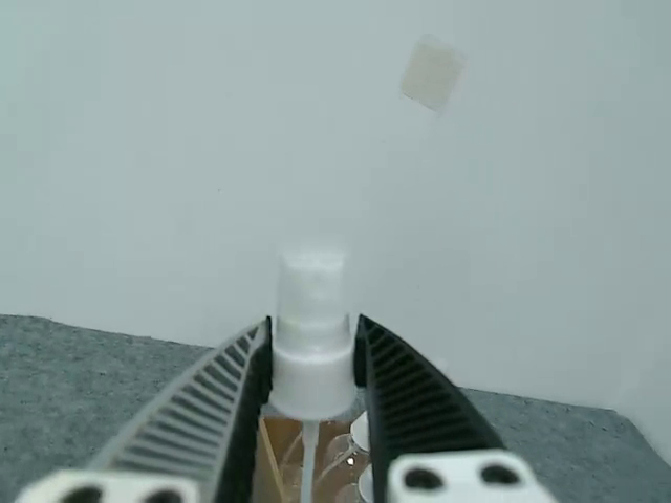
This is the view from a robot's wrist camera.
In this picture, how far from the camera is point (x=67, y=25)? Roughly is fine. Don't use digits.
forty-three centimetres

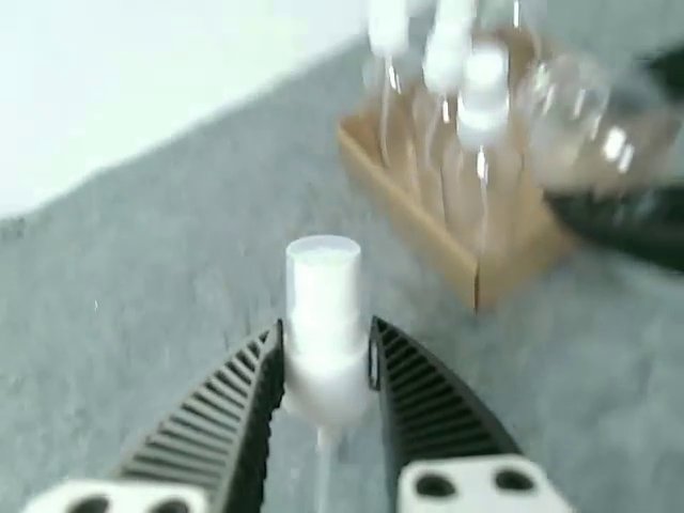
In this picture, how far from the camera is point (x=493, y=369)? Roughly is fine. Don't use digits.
twenty-six centimetres

